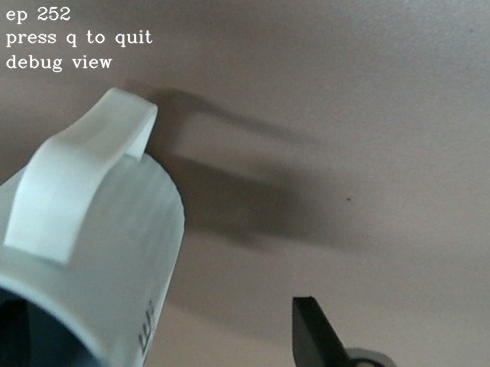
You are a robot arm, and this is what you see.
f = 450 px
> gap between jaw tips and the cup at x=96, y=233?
About 4.4 cm.
